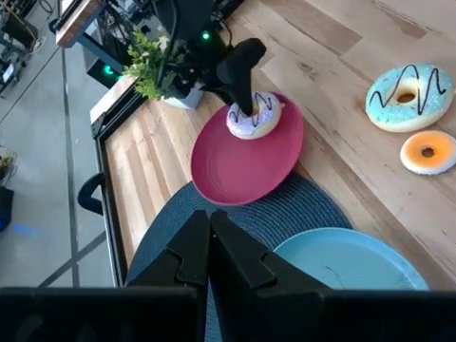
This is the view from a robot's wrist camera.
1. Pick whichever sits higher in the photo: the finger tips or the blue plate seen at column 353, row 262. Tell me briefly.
The finger tips are higher in the photo.
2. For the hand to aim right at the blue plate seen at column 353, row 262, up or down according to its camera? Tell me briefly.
Needs to go down.
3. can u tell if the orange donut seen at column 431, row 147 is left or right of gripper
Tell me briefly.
Right for the orange donut seen at column 431, row 147.
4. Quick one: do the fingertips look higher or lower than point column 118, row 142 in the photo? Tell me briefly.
The fingertips are lower in the photo.
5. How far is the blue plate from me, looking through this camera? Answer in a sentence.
I'd estimate 33.7cm.
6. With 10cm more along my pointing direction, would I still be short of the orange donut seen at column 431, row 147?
yep
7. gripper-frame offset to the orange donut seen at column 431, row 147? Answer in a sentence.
It's 25.6cm right, 3.0cm down and 22.2cm forward.
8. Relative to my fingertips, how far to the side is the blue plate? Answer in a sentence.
My estimate is 17.7cm right.
